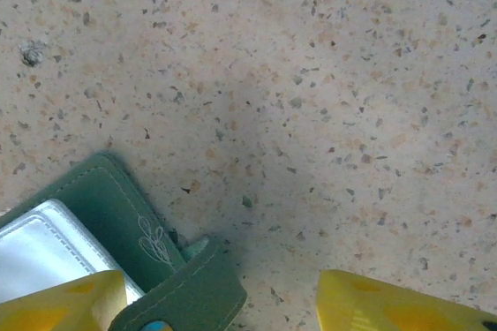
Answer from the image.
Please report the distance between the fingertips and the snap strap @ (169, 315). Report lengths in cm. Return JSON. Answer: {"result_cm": 1.8}
